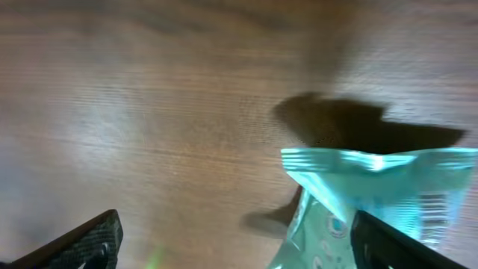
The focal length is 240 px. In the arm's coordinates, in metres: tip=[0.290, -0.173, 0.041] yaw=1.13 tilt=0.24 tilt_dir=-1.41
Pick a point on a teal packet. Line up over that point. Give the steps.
Teal packet: at (407, 186)
Spot straight below the gripper: (255, 147)
Offset right in the picture ≈ 0.070 m
Offset up in the picture ≈ 0.006 m (as if seen from straight overhead; perspective puts the point's pixel below the landing spot)
Picture right, in the arm's axes = (cos(yaw), sin(yaw)) = (cos(1.13), sin(1.13)) = (0.427, 0.904)
Picture up, in the arm's axes = (-sin(yaw), cos(yaw)) = (-0.904, 0.427)
Move = offset right × picture right + offset up × picture up = 0.070 × (0.427, 0.904) + 0.006 × (-0.904, 0.427) = (0.024, 0.066) m
New position = tip + move = (0.290, -0.173) + (0.024, 0.066) = (0.314, -0.107) m
Distance to move = √(0.024² + 0.066²) = 0.070 m
Lined up before moving (within 0.02 m)? 0.070 ≥ 0.02, so no
